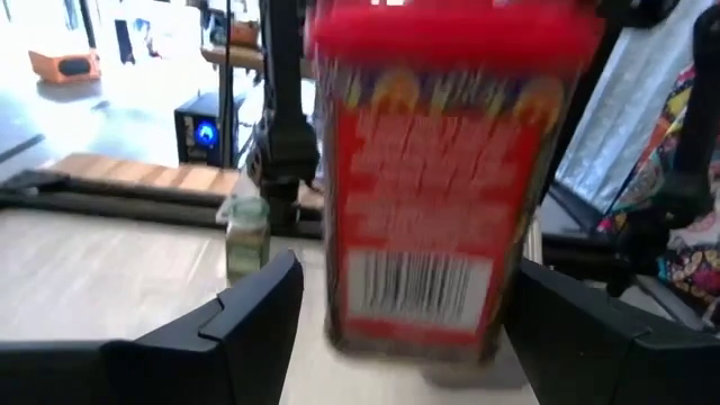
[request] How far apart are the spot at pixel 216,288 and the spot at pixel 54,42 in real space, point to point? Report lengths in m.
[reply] Roughly 3.90 m.
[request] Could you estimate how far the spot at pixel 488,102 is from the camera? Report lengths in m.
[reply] Maybe 0.06 m.
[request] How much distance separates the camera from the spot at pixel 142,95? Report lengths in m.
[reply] About 3.11 m.
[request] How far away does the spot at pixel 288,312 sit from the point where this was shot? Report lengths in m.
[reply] Approximately 0.09 m.
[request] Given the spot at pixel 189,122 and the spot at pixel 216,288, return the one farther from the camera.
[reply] Farther: the spot at pixel 189,122
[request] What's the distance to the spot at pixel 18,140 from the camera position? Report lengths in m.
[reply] Roughly 2.21 m from the viewpoint.
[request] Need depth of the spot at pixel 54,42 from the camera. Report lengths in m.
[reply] Depth: 3.08 m.
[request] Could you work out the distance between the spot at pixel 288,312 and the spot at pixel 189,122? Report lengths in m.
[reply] Somewhere around 2.28 m.
